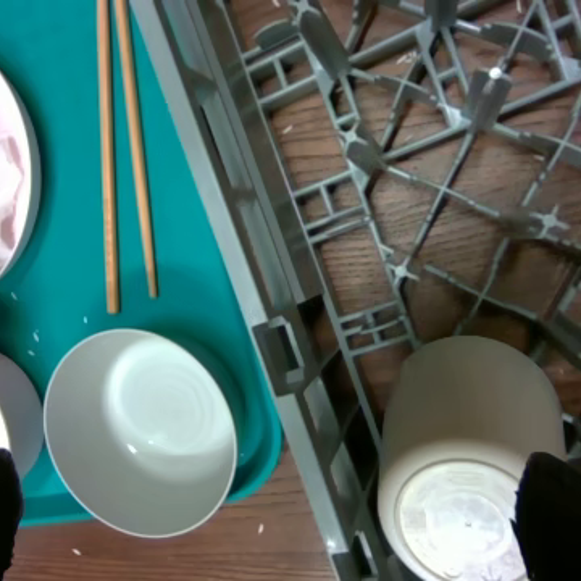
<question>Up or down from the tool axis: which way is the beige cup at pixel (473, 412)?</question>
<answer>To aim directly at the beige cup at pixel (473, 412), the end effector must shift, in its own frame, down.</answer>
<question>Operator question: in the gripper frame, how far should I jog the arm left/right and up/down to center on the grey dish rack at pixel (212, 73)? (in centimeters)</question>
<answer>Move the gripper 2.6 cm left and 6.2 cm up.</answer>
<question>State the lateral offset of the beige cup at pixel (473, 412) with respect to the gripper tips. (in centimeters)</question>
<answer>Should be 6.9 cm right.</answer>
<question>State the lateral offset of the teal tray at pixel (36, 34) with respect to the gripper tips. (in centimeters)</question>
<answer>Should be 14.9 cm left.</answer>
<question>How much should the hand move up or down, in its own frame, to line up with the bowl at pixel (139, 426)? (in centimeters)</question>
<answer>For the arm to point straight at the bowl at pixel (139, 426), its up/down shift in the gripper's own frame is 14.8 cm down.</answer>
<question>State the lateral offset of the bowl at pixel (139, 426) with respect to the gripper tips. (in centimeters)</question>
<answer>Should be 8.2 cm left.</answer>
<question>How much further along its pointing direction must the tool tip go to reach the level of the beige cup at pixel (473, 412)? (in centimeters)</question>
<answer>Around 7.0 cm forward.</answer>
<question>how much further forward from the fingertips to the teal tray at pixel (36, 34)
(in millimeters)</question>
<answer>295 mm ahead.</answer>
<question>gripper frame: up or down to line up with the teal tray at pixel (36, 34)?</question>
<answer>To aim directly at the teal tray at pixel (36, 34), the end effector must shift, in its own frame, up.</answer>
